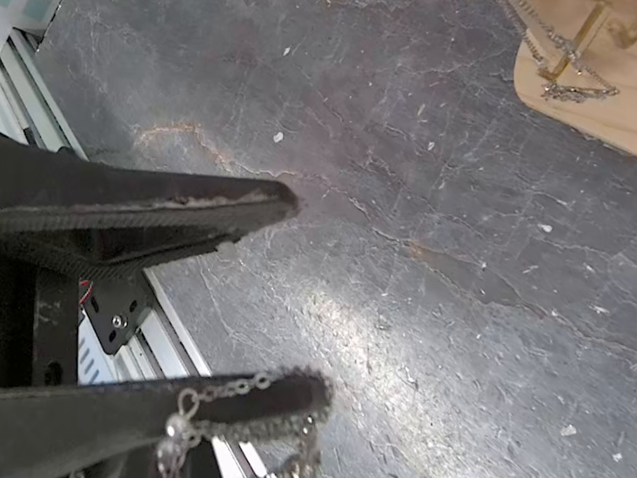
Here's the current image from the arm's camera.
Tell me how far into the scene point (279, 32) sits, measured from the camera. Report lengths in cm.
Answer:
42.7 cm
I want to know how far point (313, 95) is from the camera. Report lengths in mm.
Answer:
408 mm
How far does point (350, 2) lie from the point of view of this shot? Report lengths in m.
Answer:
0.401 m
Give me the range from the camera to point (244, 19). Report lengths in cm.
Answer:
44.5 cm
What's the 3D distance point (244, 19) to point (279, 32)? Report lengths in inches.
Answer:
1.5 in
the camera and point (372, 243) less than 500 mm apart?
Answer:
Yes
